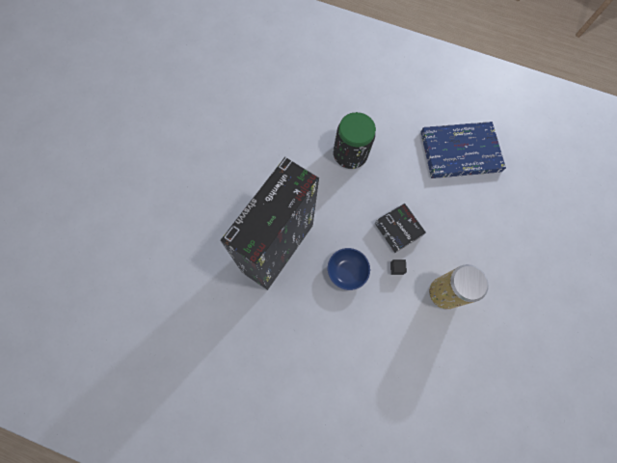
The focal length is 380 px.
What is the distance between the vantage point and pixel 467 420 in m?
0.71

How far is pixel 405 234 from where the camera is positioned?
2.576ft

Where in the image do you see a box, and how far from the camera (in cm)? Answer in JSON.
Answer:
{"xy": [273, 223], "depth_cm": 56.4}

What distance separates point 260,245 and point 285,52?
1.998ft

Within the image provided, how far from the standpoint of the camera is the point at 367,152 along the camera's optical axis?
0.81 metres

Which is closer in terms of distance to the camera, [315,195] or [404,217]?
[315,195]

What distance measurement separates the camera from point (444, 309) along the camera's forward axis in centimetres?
76.5

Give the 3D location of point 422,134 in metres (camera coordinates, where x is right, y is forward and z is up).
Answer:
(0.262, 0.879, 0.222)

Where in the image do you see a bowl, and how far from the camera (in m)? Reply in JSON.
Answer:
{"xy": [348, 268], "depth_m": 0.784}

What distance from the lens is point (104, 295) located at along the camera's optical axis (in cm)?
75.7

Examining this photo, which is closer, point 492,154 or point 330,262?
point 330,262

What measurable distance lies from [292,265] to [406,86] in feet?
1.71

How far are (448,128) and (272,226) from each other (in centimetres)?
53.5

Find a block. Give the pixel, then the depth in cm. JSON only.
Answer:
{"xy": [398, 267], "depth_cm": 76.6}

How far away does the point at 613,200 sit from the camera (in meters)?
0.85

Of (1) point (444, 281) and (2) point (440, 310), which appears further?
(2) point (440, 310)

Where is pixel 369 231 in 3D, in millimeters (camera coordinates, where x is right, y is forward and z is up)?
(130, 815, 1)

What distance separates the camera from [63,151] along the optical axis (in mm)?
848

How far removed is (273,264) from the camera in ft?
2.18

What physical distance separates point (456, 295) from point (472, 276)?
45 millimetres
